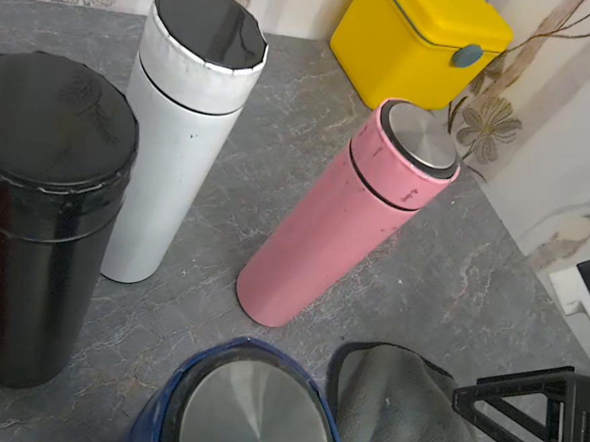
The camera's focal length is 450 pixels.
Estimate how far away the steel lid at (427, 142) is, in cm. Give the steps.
True size ≈ 5.4 cm
Opposite edges: (384, 107), (456, 165)
Size in pixels = √((456 - 384)² + (165 - 107)²) = 92 px
Depth = focal length × true size / size in pixels = 450 × 5.4 / 92 = 26.4 cm
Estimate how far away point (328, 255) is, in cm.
32.2
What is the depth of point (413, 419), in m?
0.416
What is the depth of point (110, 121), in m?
0.170
